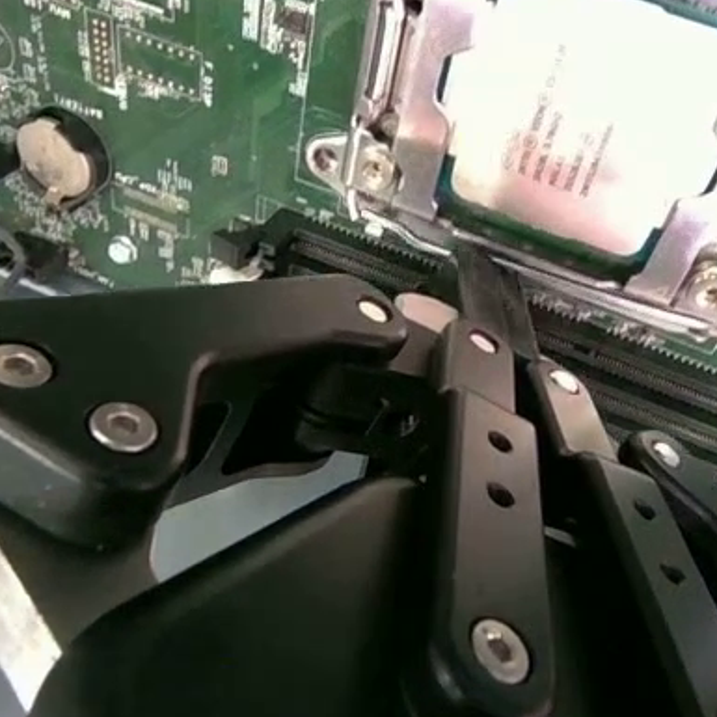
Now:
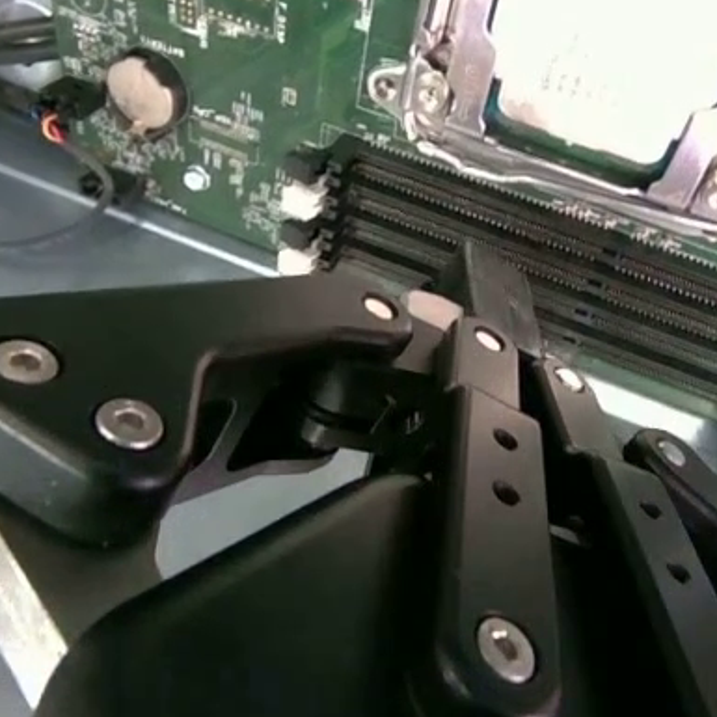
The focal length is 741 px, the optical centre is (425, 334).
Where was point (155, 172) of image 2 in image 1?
[77, 241]
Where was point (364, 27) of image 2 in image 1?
[300, 91]
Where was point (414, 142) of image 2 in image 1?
[358, 221]
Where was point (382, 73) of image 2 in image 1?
[322, 143]
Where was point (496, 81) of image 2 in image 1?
[449, 157]
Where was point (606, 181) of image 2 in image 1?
[577, 272]
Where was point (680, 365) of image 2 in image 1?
hidden
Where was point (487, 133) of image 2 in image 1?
[439, 214]
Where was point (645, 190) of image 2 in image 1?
[622, 284]
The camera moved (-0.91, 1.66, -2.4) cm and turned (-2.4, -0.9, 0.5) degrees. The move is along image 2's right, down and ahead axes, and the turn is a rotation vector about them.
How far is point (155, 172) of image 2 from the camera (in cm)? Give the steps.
Match in image 1: (77, 241)
Lens distortion: small
With the camera's turn undone = (77, 241) rotated by (2.4, 0.9, -0.5) degrees = (88, 213)
Disparity in x = 88 - 155 = -67 px
Pixels from centre = 88 - 425 = -337 px
Depth = (focal length * move right - pixels from centre * move ahead) / disparity = (741 * (-0.91) - (-337) * (-2.4)) / (-67) = (-674.31 - 808.8) / (-67) = -1483.11 / (-67) = 22.1 cm
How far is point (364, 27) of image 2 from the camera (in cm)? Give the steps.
Match in image 1: (300, 91)
Lens distortion: small
With the camera's turn undone = (300, 91) rotated by (2.4, 0.9, -0.5) degrees = (308, 58)
Disparity in x = 308 - 364 = -56 px
Pixels from centre = 308 - 425 = -117 px
Depth = (focal length * move right - pixels from centre * move ahead) / disparity = (741 * (-0.91) - (-117) * (-2.4)) / (-56) = (-674.31 - 280.8) / (-56) = -955.11 / (-56) = 17.1 cm
